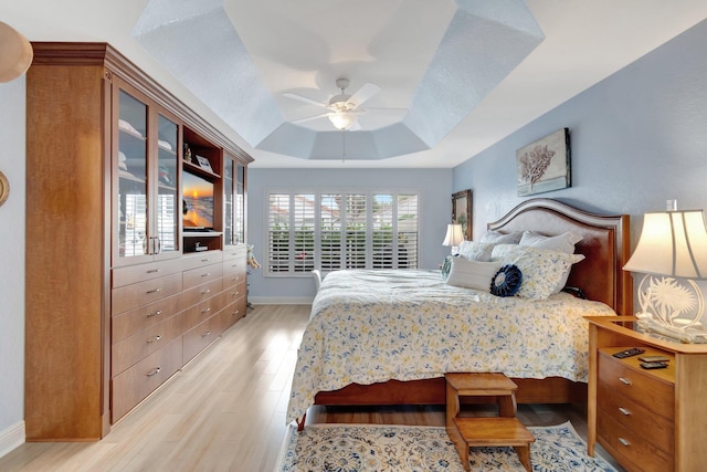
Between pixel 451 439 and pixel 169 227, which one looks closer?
pixel 451 439

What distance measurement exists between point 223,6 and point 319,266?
4.45 meters

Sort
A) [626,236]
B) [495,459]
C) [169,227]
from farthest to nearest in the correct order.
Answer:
[169,227], [626,236], [495,459]

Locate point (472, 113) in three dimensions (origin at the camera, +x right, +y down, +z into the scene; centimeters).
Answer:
(117, -121, 339)

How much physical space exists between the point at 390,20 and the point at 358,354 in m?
2.41

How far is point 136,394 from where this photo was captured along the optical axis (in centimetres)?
254

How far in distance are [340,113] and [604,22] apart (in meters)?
2.03

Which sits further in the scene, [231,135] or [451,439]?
[231,135]

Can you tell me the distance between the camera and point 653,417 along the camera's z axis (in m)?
1.63

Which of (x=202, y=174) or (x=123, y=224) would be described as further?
(x=202, y=174)

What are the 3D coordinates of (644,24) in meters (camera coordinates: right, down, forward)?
(1.65, -1.20, 1.95)

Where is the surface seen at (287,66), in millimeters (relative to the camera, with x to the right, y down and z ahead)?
(-605, -1557, 3174)

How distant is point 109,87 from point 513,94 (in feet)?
9.95

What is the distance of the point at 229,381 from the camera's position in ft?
9.92

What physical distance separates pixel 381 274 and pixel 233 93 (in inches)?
97.4

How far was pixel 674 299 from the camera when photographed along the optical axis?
199 centimetres

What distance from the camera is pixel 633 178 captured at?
7.84 feet

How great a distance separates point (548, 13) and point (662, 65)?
924 mm

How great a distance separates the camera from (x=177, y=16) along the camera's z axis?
2.28 metres

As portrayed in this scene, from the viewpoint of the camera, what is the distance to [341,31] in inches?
104

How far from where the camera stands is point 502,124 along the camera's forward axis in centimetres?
372

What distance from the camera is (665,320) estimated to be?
76.2 inches

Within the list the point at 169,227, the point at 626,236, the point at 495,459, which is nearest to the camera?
the point at 495,459
